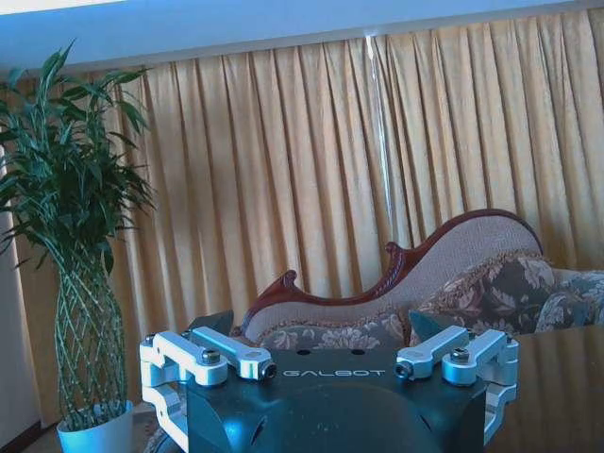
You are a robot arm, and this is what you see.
Question: Which is at less depth: the surface at column 423, row 306 or the surface at column 255, row 74? Reply in plain English.
Answer: That's the surface at column 423, row 306.

Question: The sofa at pixel column 444, row 293 or the surface at column 491, row 180: which one is farther away from the camera? Reply in plain English.
Answer: That's the surface at column 491, row 180.

Question: In this picture, how far from the camera is the surface at column 24, row 352 (centimetres)? Reply in plain English.
Answer: Depth: 242 centimeters.

Question: camera-to-surface at column 405, row 205 minus camera-to-surface at column 338, row 317 (centimetres)? Reply in plain English.
Answer: 67 centimeters.

